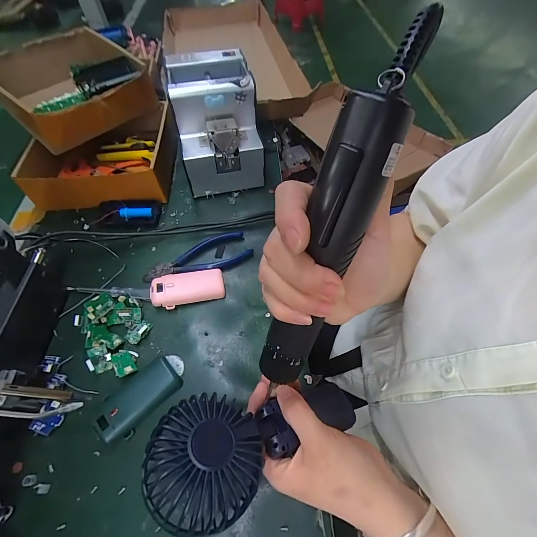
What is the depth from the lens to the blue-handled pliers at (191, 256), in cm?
42.4
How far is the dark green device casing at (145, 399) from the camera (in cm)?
31.3
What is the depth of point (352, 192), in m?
0.155
